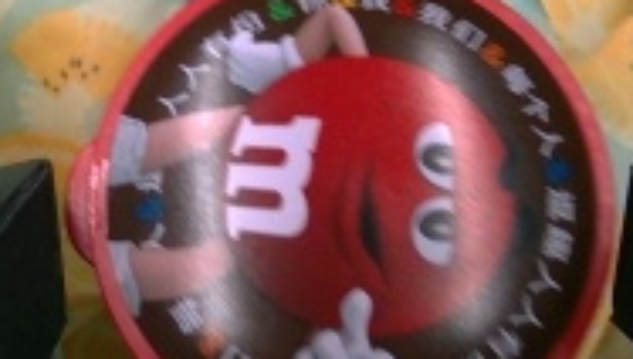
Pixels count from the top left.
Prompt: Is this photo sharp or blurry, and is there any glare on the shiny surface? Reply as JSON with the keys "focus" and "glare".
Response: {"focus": "blurry", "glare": true}

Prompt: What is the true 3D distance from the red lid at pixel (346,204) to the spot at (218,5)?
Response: My estimate is 29 millimetres.

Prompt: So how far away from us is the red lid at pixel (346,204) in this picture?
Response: Depth: 87 millimetres.

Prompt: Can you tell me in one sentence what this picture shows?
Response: A round, red-rimmed item decorated with a red M&M's character and Chinese writing sits on a fruit-patterned surface, with dark gripper jaws at the edges of the view.

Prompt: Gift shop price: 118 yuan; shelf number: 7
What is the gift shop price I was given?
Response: 118 yuan

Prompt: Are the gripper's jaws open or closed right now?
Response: Open, with jaws apart

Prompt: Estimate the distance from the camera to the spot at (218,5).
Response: It's roughly 90 millimetres from the lens.

